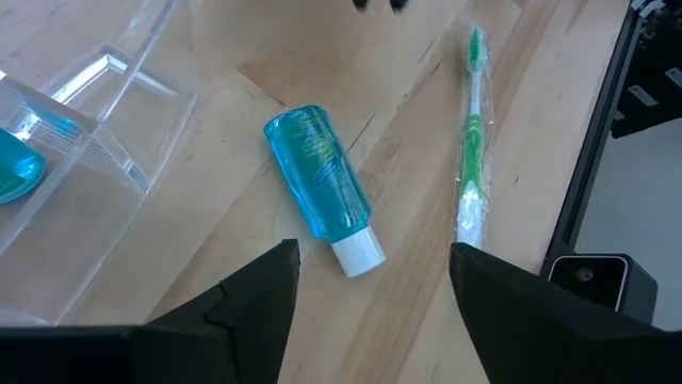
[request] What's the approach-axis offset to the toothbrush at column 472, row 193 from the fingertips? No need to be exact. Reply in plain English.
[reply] 0.10m ahead.
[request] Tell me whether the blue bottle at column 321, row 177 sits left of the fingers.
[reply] Yes
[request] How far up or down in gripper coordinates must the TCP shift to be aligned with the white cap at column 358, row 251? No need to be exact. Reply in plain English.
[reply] Go 0.03m down.
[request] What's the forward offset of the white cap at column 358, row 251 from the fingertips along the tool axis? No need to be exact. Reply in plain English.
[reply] 0.05m ahead.
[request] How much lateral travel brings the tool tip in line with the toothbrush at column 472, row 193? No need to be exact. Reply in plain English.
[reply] It comes to 0.07m right.
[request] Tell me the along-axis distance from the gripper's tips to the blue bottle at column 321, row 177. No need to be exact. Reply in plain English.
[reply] 0.07m along the approach axis.
